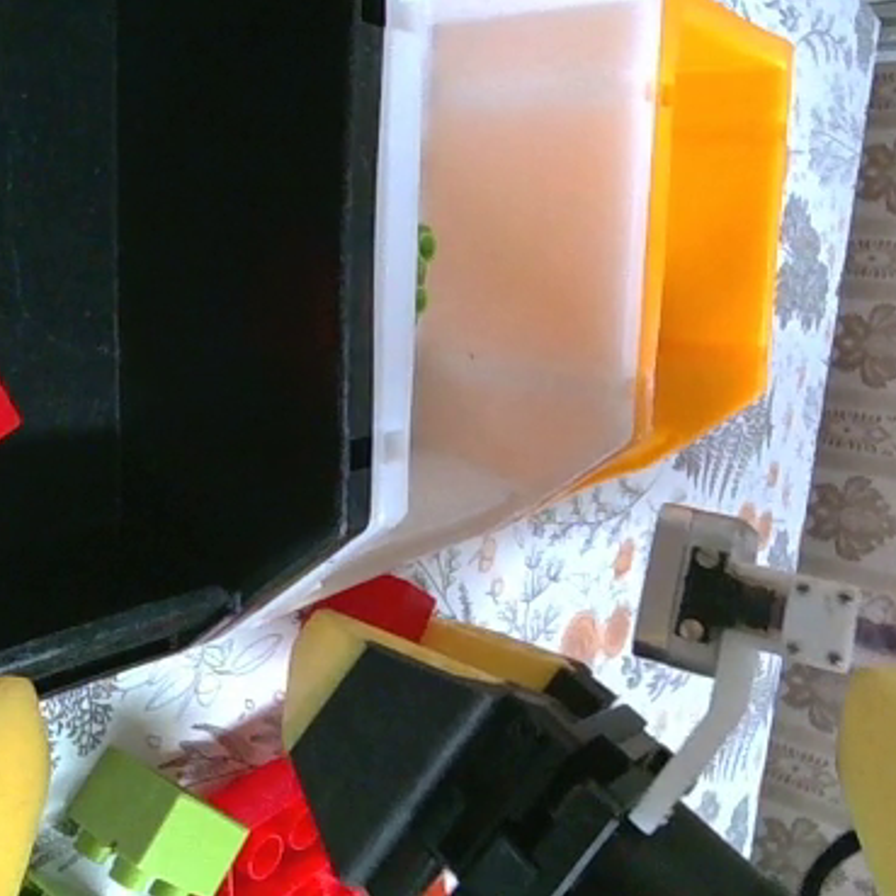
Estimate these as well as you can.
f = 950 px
Compute the lateral displacement of the green brick at (166, 841) from the center of the fingertips. (in inches)
=> Left by 2.6 inches
In the tool frame, what is the left/right and up/down move toward the black bin at (59, 27)? (in inches)
=> Left by 3.4 inches, then up by 1.9 inches
Is the black bin at (59, 27) still farther away than 10 inches along the line the tool tip is pointing? Answer yes or no.
=> No
What is the vertical displacement of the green brick at (166, 841) from the gripper axis in the tool frame? (in inches)
=> Down by 5.2 inches
how far ahead of the gripper tips is the green brick at (166, 841) along its axis
(in inches)
=> 3.4 inches
